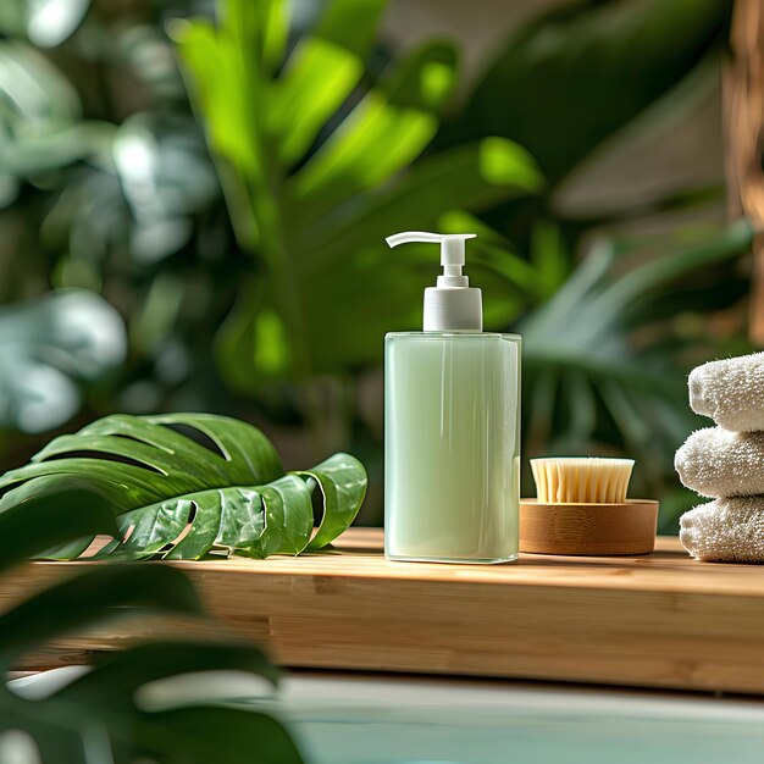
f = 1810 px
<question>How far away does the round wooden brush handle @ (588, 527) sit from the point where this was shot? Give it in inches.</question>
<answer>~41.4 inches.</answer>
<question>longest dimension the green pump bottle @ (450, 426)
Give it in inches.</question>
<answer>~7.1 inches.</answer>
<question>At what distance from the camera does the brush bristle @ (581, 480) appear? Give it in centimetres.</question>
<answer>~105.8 centimetres.</answer>
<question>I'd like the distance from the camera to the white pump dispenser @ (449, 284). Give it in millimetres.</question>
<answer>~1022 millimetres.</answer>
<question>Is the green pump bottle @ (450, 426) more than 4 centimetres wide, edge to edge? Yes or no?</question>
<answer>Yes.</answer>
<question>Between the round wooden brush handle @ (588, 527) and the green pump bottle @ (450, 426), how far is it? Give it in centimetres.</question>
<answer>~11.5 centimetres.</answer>
